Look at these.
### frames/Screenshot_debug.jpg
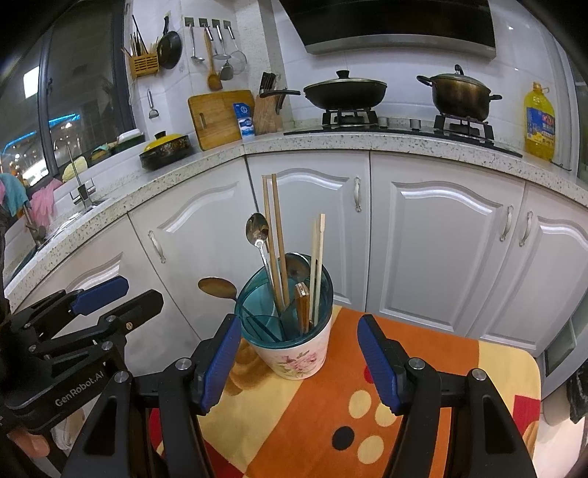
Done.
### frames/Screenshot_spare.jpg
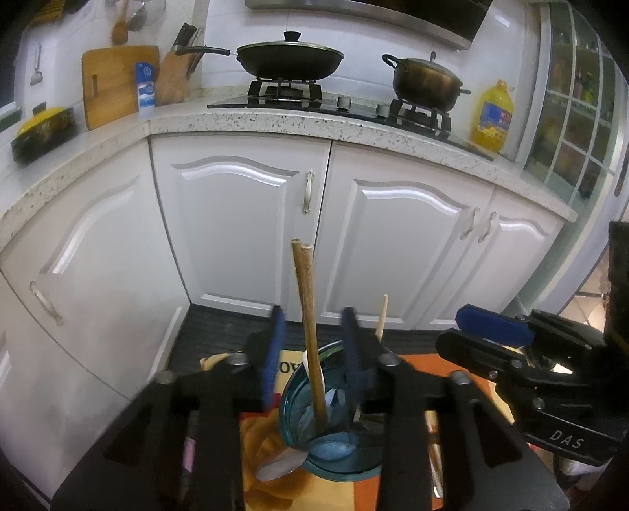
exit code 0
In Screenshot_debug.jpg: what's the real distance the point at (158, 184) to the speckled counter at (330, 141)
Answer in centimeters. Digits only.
47.2
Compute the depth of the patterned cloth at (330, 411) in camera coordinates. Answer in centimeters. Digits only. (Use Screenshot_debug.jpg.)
25.0
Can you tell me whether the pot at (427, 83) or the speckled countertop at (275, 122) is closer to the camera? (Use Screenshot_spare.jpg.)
speckled countertop
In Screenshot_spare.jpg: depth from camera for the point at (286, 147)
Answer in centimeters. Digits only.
47.7
